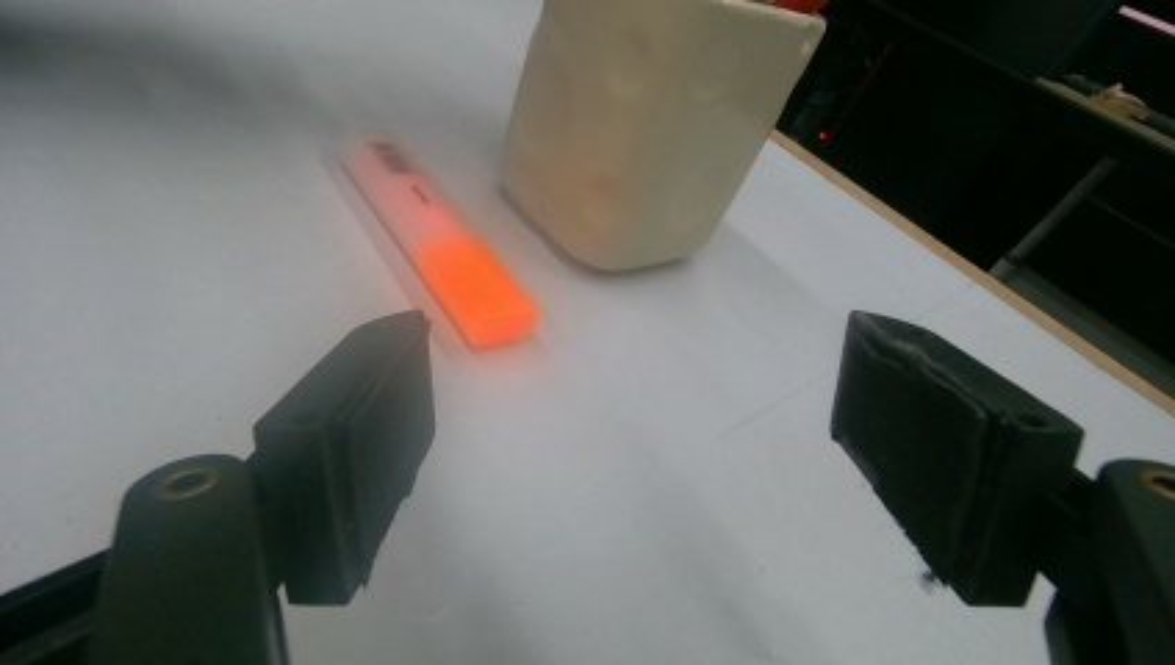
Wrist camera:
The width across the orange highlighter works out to 2.1 cm.
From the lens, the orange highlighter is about 18.4 cm away.
